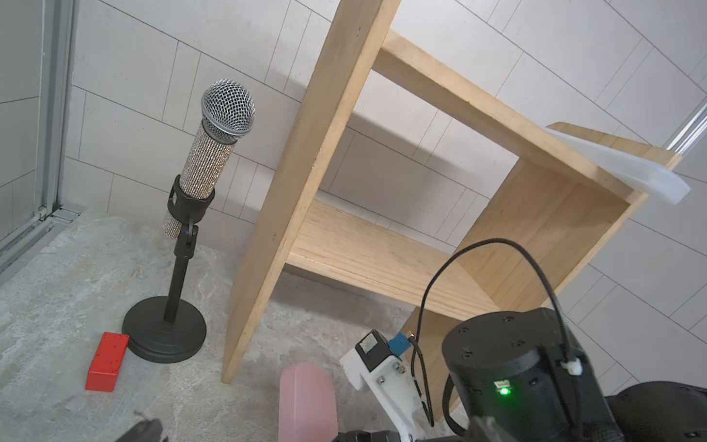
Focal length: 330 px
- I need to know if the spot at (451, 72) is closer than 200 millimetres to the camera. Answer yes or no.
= No
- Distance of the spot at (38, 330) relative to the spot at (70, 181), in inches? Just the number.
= 13.5
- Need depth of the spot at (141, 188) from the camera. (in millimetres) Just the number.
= 602
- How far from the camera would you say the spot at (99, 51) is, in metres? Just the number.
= 0.504
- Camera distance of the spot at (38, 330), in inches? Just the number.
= 13.2
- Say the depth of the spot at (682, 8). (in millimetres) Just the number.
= 702
